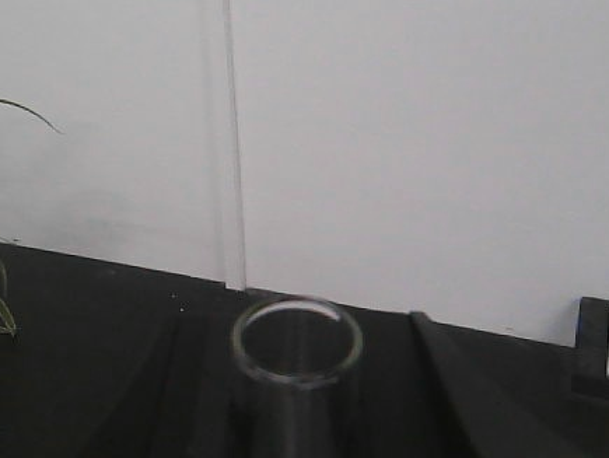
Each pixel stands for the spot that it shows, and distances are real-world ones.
dist pixel (x=254, y=59) to pixel (x=164, y=224)	29.0 cm
distance between pixel (x=161, y=262) and pixel (x=443, y=447)	96.4 cm
pixel (x=206, y=202) distance from viewpoint	95.3 cm
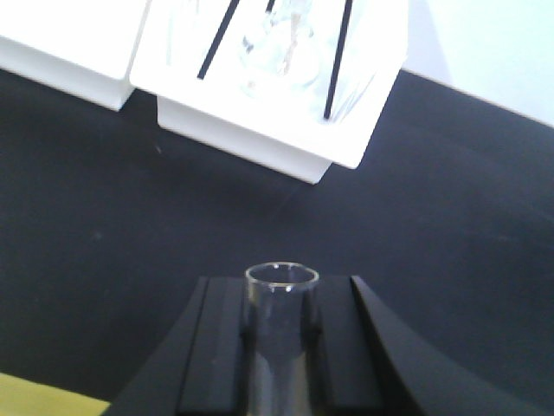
dist pixel (x=66, y=62) to pixel (x=119, y=183)	8.9 cm
distance between pixel (x=172, y=376) and pixel (x=142, y=328)	18.4 cm
pixel (x=119, y=183) distance from viewpoint	29.9 cm
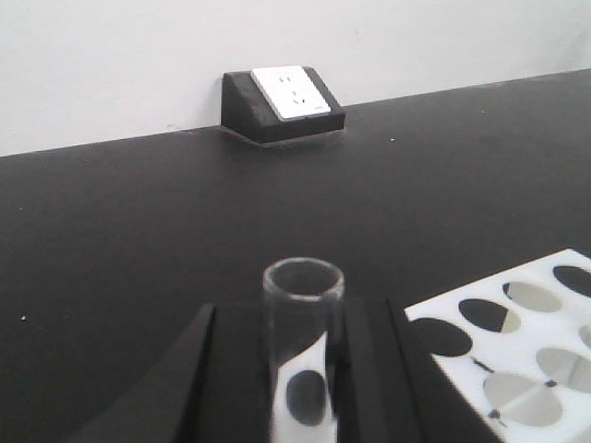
dist pixel (x=528, y=83) to pixel (x=41, y=379)	109.5 cm
distance between pixel (x=548, y=200) and pixel (x=546, y=442)	46.3 cm
pixel (x=41, y=379) distance from viewpoint	30.3 cm
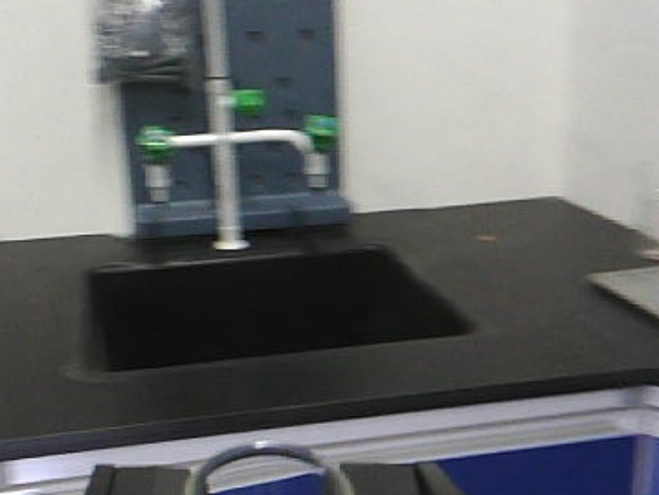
dist pixel (x=599, y=275) to pixel (x=232, y=140)	60.4 cm
distance between pixel (x=509, y=46) and pixel (x=167, y=329)	82.9 cm
pixel (x=533, y=147) distance from viewpoint	181.9 cm
